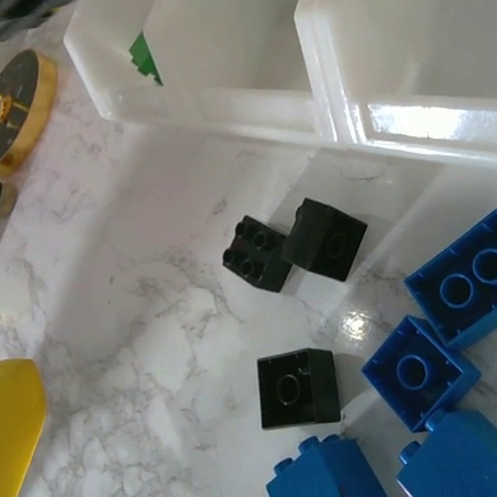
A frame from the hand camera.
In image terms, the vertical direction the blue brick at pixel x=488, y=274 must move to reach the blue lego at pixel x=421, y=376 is down.
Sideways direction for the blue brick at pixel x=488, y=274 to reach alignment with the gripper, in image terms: left.
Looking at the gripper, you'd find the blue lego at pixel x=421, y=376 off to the right in this shot.
